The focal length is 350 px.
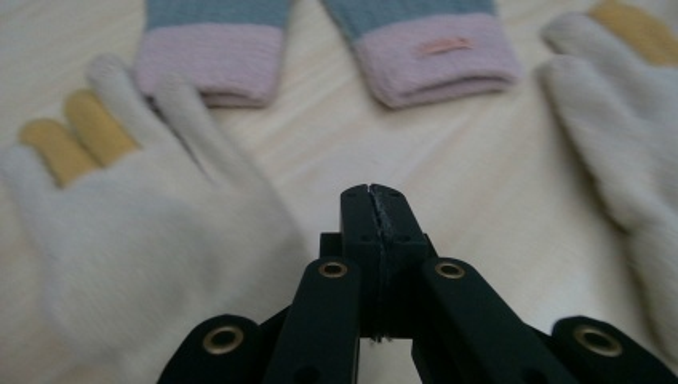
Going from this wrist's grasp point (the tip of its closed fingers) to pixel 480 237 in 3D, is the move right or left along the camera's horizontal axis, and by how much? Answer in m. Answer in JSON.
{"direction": "right", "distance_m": 0.053}

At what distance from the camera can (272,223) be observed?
158mm

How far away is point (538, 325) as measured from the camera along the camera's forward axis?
0.14 meters

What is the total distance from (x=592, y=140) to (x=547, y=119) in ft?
0.10

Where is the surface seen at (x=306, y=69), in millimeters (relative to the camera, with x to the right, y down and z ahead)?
(-19, -72, 204)

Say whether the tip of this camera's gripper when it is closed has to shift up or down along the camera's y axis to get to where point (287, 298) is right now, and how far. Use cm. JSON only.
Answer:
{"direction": "down", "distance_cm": 3.6}

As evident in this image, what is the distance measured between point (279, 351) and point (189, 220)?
12.0 cm

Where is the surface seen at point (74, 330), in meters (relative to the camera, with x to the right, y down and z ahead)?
(-0.103, 0.053, 0.133)

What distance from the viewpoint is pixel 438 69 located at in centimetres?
17.8

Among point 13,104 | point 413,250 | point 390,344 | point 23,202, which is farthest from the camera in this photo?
point 13,104

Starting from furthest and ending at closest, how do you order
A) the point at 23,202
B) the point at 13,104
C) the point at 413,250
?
1. the point at 13,104
2. the point at 23,202
3. the point at 413,250

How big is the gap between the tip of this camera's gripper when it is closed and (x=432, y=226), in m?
0.05

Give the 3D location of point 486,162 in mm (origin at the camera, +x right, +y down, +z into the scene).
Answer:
(73, -15, 171)

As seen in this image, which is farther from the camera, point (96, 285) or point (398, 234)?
point (96, 285)

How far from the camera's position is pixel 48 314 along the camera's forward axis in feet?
0.46

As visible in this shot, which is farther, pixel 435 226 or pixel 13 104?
pixel 13 104

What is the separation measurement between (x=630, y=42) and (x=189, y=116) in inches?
9.57

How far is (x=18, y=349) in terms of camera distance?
136mm

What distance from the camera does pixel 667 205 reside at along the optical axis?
0.13 meters

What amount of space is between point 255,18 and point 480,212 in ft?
0.55

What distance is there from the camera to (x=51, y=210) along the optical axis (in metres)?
0.15

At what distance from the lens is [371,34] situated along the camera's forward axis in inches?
7.82

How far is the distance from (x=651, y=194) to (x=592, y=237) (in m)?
0.03

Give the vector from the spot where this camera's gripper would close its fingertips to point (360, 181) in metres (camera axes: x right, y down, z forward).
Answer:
(0.001, -0.013, 0.054)

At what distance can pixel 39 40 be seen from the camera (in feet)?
0.73

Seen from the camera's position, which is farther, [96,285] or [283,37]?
[283,37]

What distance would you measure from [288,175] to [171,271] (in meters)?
0.07
